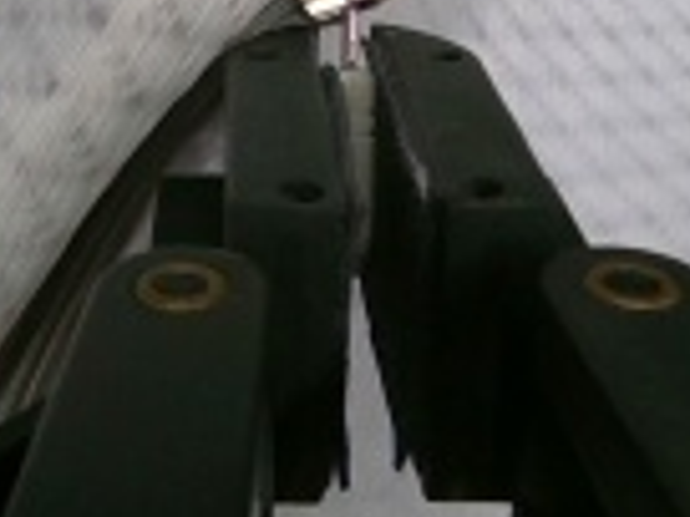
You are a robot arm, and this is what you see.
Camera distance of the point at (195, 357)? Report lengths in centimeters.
6.5
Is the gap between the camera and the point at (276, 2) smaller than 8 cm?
Nope.
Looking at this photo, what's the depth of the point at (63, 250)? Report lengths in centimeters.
10.6
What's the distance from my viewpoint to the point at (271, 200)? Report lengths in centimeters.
8.0
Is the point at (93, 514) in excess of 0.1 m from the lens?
Nope.
